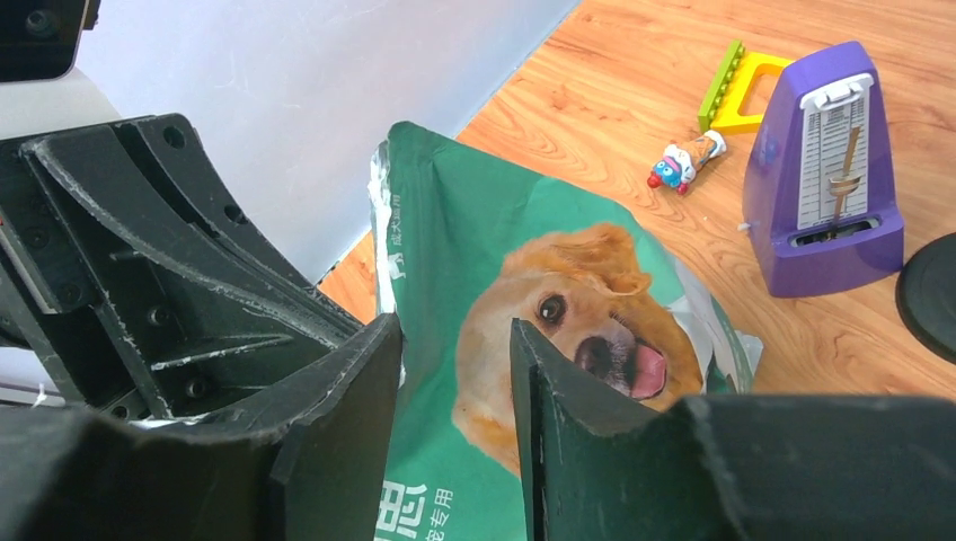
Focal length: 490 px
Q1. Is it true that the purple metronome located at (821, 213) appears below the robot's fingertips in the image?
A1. No

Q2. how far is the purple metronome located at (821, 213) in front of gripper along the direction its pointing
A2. About 16.7 cm

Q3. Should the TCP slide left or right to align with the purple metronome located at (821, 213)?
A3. Right

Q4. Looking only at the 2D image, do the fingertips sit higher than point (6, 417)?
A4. Yes

